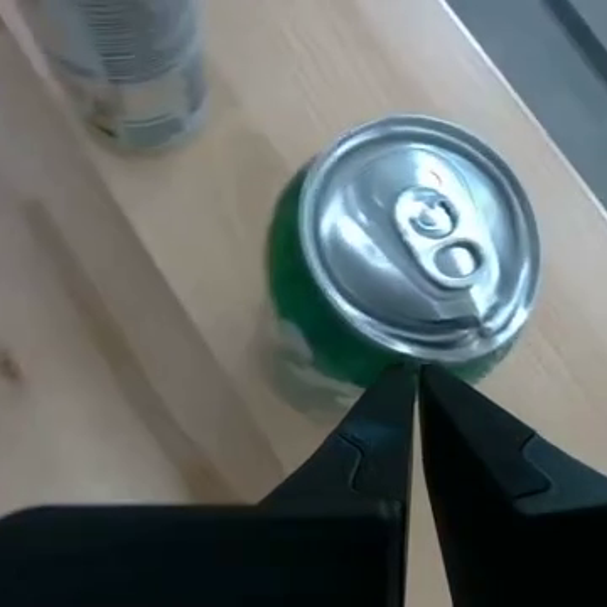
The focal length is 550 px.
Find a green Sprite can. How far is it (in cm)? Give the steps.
Location: (402, 252)
Endpoints: (268, 256), (538, 243)
Apparent size = sqrt((538 - 268)**2 + (256 - 243)**2) = 270 px
Real size ~ 5.8 cm
Distance = focal length * real size / apparent size = 550 * 5.8 / 270 = 11.8 cm
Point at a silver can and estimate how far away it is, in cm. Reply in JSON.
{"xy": [120, 44], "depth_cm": 17.0}
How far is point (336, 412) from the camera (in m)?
0.221
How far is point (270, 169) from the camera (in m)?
0.244
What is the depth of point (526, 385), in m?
0.242
